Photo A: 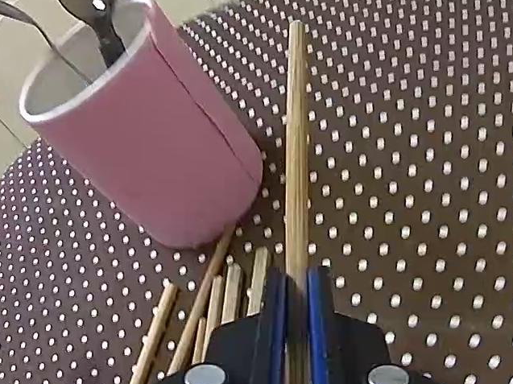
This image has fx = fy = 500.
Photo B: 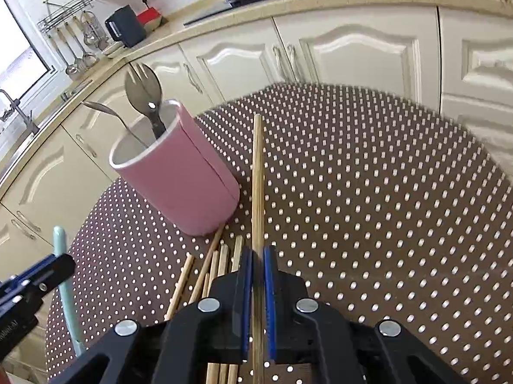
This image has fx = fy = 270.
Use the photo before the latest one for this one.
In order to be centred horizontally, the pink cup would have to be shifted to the right.
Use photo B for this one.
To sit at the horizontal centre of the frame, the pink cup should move right.
